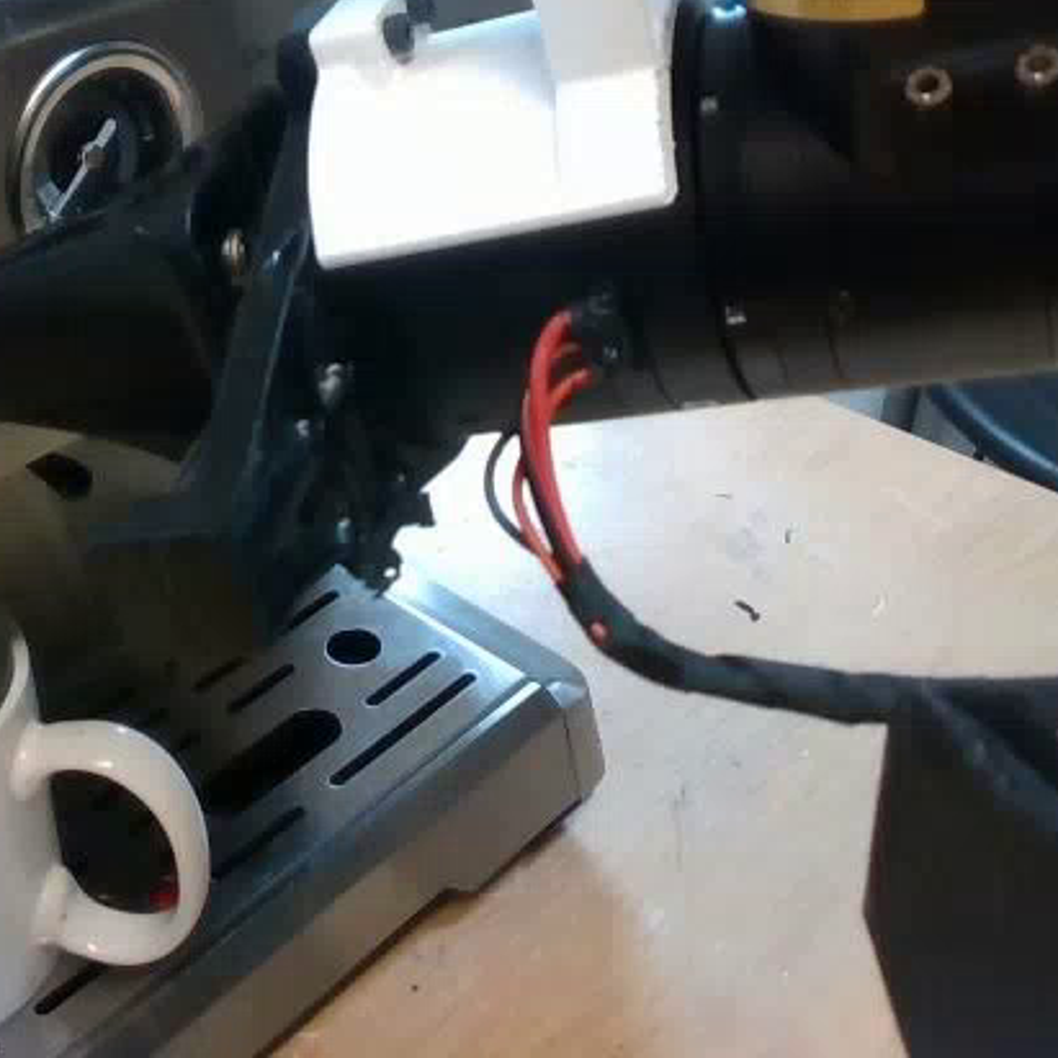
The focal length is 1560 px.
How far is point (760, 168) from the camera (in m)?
0.198
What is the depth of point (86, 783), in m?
0.474
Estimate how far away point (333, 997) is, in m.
0.477
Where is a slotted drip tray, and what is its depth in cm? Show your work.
Location: (377, 760)
Edge pixels: (131, 677), (350, 969)
Size in the image = sqrt((350 - 131)^2 + (969 - 677)^2) = 365 px
Real size ≈ 11.8 cm
Distance from the camera = focal length * real size / size in the image = 1560 * 11.8 / 365 = 50.4 cm
